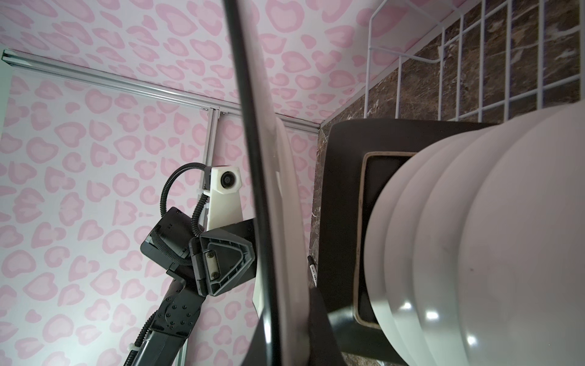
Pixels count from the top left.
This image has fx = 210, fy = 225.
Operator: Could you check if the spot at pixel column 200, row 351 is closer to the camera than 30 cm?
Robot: No
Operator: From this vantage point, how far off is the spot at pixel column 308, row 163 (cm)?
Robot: 83.1 cm
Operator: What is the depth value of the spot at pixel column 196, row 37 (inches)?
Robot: 18.4 in
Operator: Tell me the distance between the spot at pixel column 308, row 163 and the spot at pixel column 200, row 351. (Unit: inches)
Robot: 28.5 in
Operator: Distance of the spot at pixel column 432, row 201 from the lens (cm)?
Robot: 12.8 cm
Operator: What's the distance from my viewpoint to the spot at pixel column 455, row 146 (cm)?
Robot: 14.3 cm
